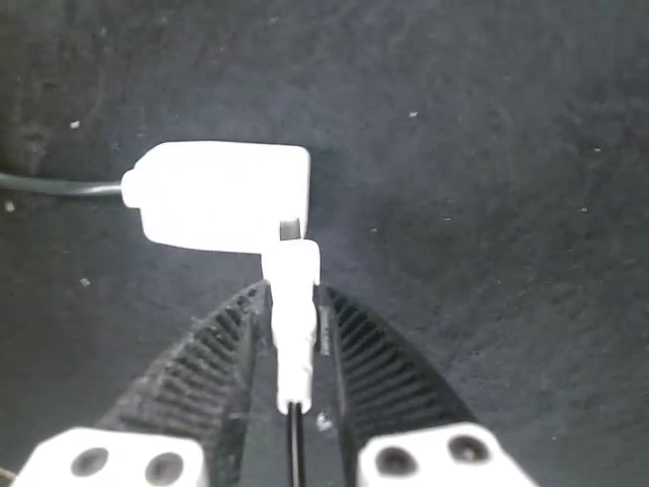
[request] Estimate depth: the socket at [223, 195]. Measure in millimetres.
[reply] The camera is 137 millimetres from the socket at [223, 195].
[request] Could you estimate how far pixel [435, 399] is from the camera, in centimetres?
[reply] The camera is 8.8 centimetres from pixel [435, 399].
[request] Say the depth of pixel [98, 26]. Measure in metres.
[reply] Around 0.132 metres.
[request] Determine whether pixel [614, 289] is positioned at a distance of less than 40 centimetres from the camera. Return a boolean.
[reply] True
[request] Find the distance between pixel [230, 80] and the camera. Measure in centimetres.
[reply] I'd say 13.7 centimetres.
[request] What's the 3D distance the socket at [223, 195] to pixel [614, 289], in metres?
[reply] That's roughly 0.138 metres.
